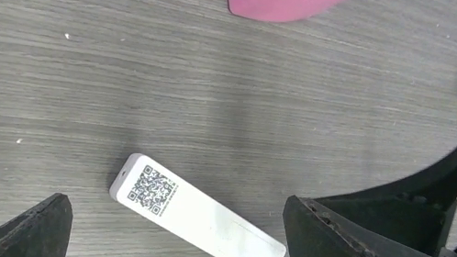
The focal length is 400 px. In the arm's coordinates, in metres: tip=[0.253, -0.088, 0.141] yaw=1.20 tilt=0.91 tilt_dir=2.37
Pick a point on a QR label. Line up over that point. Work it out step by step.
QR label: at (152, 192)
Going straight down, the gripper lands at: (97, 172)
Gap right in the picture ≈ 0.032 m
Gap up in the picture ≈ -0.012 m
Picture right, in the arm's axes = (cos(yaw), sin(yaw)) = (cos(1.20), sin(1.20)) = (0.362, 0.932)
Picture up, in the arm's axes = (-sin(yaw), cos(yaw)) = (-0.932, 0.362)
Move = gap right × picture right + gap up × picture up = 0.032 × (0.362, 0.932) + (-0.012) × (-0.932, 0.362) = (0.023, 0.025) m
Target = tip + move = (0.253, -0.088) + (0.023, 0.025) = (0.276, -0.063) m
Length of the move = √(0.023² + 0.025²) = 0.034 m
Already lined up (within 0.02 m)? 0.034 ≥ 0.02, so no
